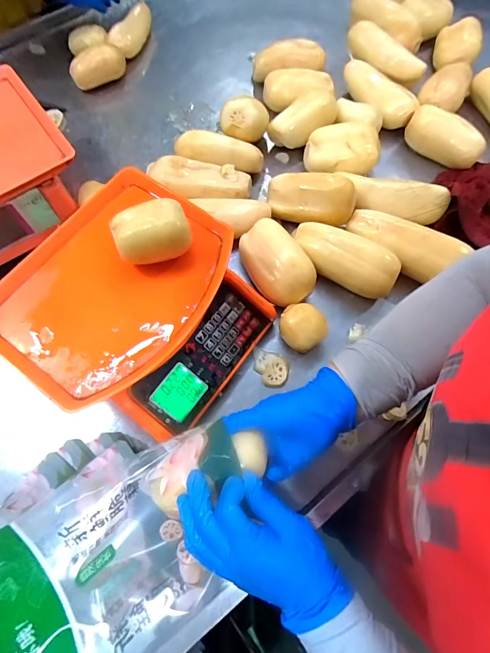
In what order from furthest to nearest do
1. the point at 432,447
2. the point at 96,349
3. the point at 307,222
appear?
the point at 307,222 > the point at 96,349 > the point at 432,447

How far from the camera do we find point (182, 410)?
17.93 inches

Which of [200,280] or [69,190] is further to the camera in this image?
[69,190]

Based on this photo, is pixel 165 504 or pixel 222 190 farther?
pixel 222 190

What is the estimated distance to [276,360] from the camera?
1.673 ft

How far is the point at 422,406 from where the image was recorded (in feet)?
1.508

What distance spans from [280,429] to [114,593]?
23.2 centimetres

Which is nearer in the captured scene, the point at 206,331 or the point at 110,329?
the point at 110,329

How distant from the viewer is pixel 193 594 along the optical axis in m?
0.350

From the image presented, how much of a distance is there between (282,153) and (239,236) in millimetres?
210

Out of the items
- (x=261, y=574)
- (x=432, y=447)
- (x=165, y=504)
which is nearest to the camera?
(x=432, y=447)

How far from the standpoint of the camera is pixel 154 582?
1.194ft

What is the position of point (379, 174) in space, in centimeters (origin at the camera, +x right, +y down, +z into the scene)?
(26.0, -29.3, 68.8)

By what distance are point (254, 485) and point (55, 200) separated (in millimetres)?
503

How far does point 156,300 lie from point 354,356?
0.239m

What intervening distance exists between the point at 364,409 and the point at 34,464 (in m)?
0.423

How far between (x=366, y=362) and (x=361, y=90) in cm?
57.7

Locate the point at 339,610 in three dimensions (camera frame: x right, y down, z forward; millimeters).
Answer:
(73, 220, 275)

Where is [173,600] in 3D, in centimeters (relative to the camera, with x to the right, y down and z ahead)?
(-6.9, 26.6, 34.5)

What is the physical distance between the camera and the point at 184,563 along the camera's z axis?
34.9cm

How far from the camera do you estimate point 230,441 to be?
1.189 feet

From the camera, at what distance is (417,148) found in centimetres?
62.2

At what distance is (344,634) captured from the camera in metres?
0.267
